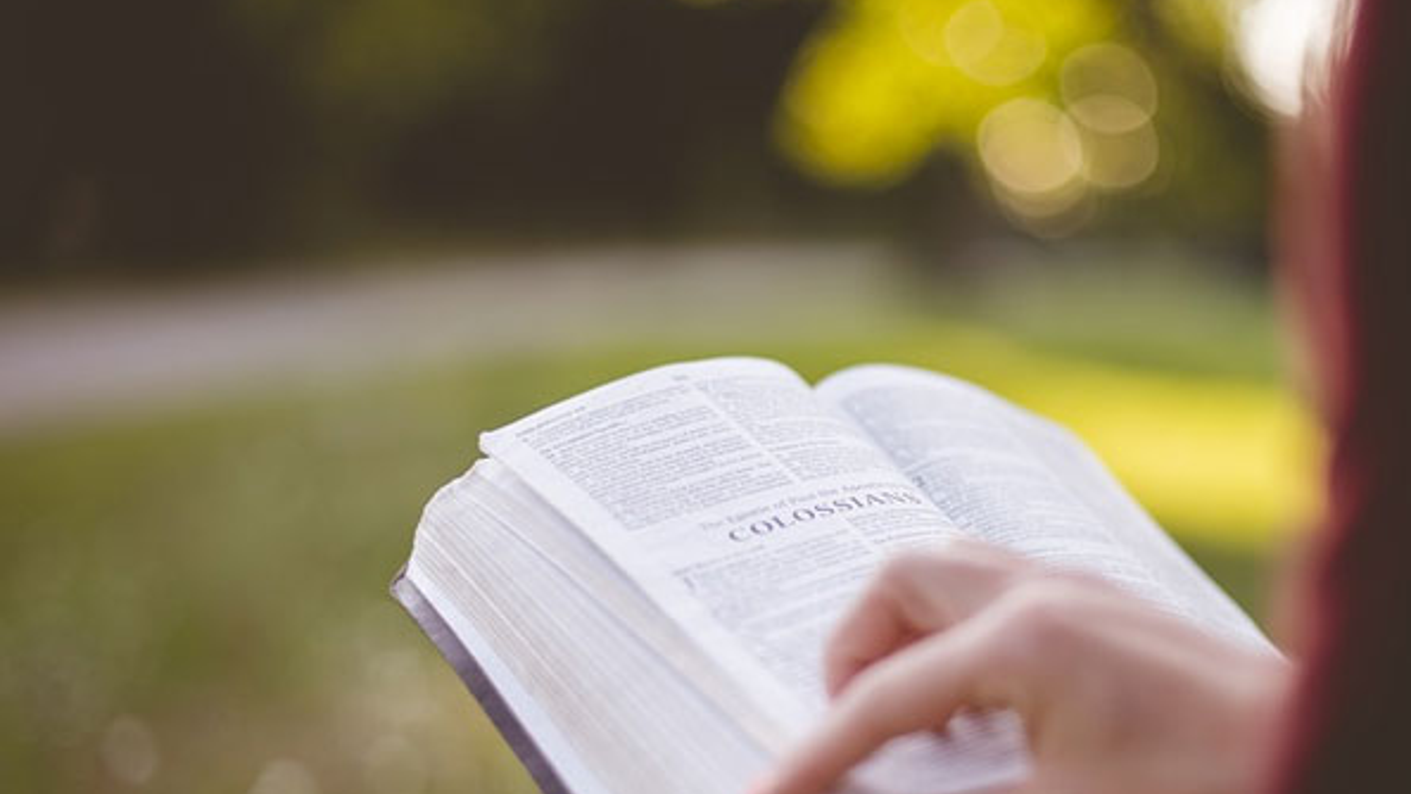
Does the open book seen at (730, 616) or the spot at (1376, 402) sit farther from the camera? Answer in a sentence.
In this photo, of the open book seen at (730, 616) and the spot at (1376, 402), the more distant one is the open book seen at (730, 616).
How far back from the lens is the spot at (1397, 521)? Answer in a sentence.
The range from the camera to the spot at (1397, 521) is 51.8 centimeters.
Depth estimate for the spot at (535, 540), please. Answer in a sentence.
Looking through the camera, the spot at (535, 540) is about 73.8 centimeters away.
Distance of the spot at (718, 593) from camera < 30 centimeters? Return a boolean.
false
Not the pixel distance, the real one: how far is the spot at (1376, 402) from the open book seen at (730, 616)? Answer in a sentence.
Between the spot at (1376, 402) and the open book seen at (730, 616), the distance is 25.0 centimeters.
